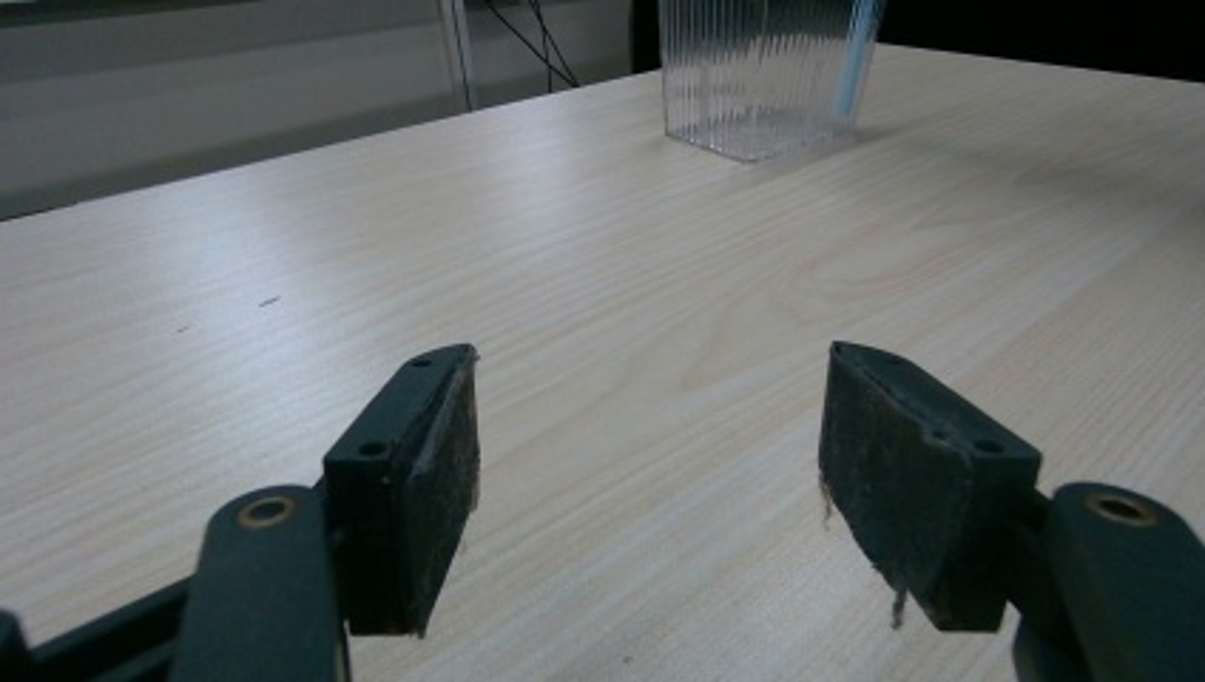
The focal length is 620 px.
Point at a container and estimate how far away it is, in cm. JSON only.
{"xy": [760, 75], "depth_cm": 32.1}
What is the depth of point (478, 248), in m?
0.282
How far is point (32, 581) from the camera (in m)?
0.149
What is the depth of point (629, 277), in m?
0.255
